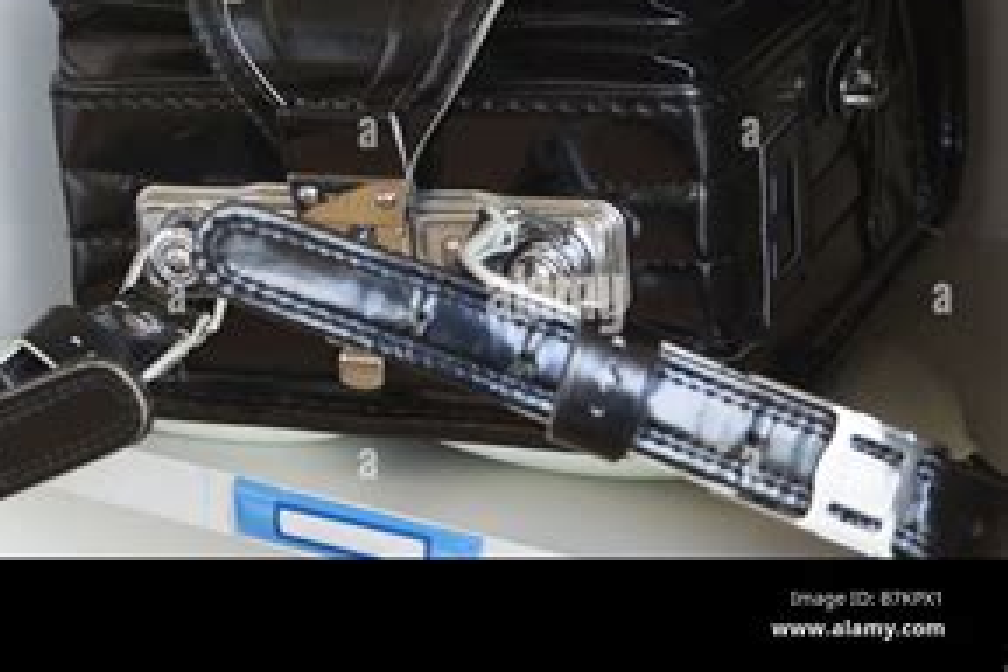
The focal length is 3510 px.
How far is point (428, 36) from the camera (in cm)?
112.9
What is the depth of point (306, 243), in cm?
108.9
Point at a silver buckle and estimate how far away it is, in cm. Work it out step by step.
Position in the image: (453, 239)
Edges: (138, 204), (628, 264)
Span in the image = √((628 - 138)² + (264 - 204)²) = 494 px
Actual span ≈ 15.9 cm
Depth = focal length · actual span / span in the image = 3510 · 15.9 / 494 = 113.0 cm
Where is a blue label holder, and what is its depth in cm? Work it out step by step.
Position in the image: (341, 526)
Edges: (236, 509), (481, 551)
Span in the image = √((481 - 236)² + (551 - 509)²) = 249 px
Actual span ≈ 8.3 cm
Depth = focal length · actual span / span in the image = 3510 · 8.3 / 249 = 117.0 cm
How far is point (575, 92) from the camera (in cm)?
112.9
